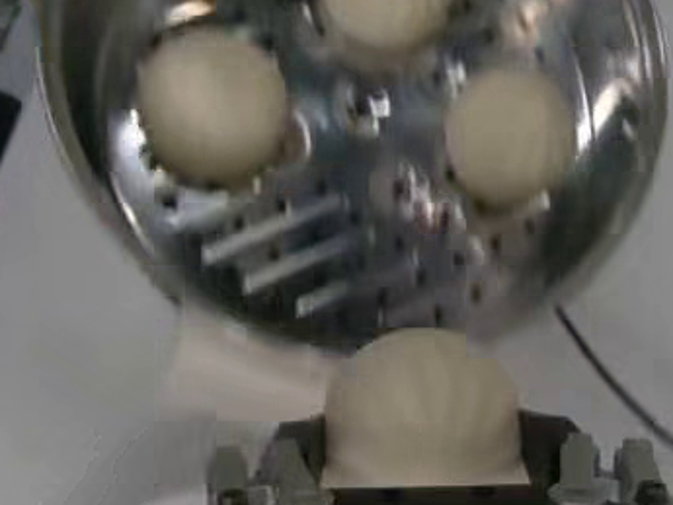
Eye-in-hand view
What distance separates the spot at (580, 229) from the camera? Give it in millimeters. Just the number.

321

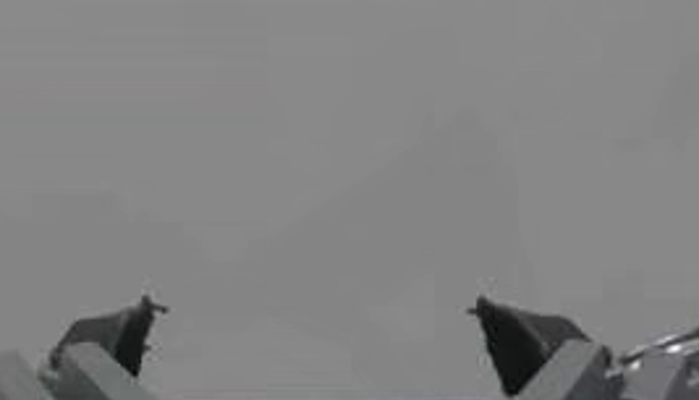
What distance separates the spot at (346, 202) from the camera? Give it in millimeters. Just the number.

681

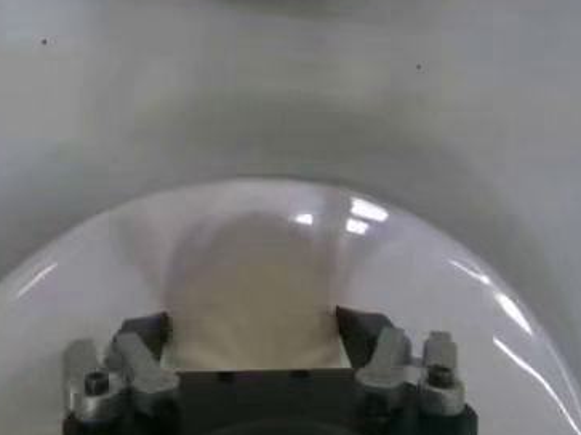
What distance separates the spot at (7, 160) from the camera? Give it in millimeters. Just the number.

239

